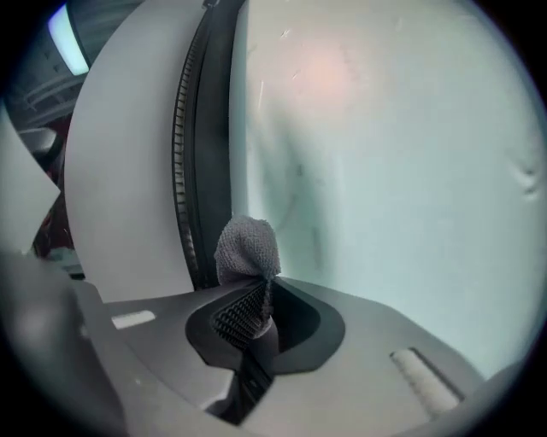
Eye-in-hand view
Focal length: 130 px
the spot at 203,141 camera distance (cm): 16.6
distance camera to the grey cloth at 249,248 (cm): 9.9
depth to the spot at 183,266 (cm): 25.6
estimated depth of the spot at 218,294 (cm): 6.9
camera range to the spot at 320,317 (cm): 5.1
the spot at 206,255 depth from viewpoint (cm): 21.2
the spot at 255,139 → the spot at 320,317 length (cm): 16.2
the spot at 207,133 distance to camera (cm): 16.6
